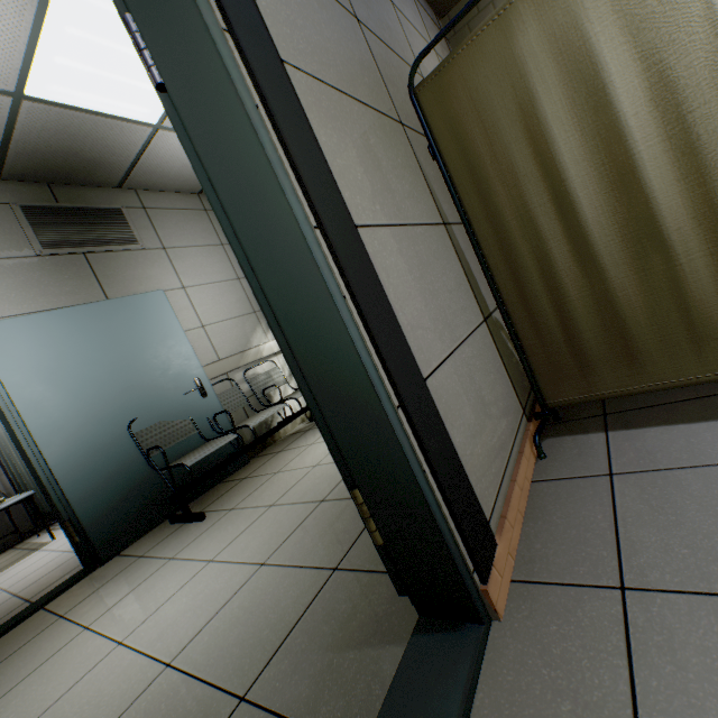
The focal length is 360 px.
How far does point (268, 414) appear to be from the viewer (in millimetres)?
3557

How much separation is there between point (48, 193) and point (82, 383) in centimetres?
188

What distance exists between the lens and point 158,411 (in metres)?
3.36

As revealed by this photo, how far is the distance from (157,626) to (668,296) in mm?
2531

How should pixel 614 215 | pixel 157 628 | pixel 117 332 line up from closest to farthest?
pixel 614 215, pixel 157 628, pixel 117 332

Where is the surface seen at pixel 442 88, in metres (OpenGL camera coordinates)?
(0.34, 1.12, -1.48)

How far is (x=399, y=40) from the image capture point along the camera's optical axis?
2.08 m

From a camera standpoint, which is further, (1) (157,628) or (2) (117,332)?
(2) (117,332)

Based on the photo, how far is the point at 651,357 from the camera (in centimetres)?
137

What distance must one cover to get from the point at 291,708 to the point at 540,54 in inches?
86.8

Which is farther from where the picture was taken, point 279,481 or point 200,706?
point 279,481

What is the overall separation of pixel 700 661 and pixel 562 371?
1057 millimetres

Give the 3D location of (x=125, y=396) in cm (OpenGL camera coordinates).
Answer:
(-208, -33, -319)

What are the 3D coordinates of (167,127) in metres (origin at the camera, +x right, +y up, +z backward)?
(-1.80, 2.18, -3.37)

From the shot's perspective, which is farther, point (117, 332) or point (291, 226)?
point (117, 332)

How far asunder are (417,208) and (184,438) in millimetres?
3052

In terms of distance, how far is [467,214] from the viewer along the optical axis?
1596 mm

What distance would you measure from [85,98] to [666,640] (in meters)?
4.22

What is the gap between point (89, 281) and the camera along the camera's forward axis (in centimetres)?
340

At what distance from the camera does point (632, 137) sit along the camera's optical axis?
1187 mm

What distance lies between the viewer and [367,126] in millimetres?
1320

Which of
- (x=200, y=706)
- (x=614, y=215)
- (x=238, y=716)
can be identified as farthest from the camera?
(x=614, y=215)

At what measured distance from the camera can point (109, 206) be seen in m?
3.74
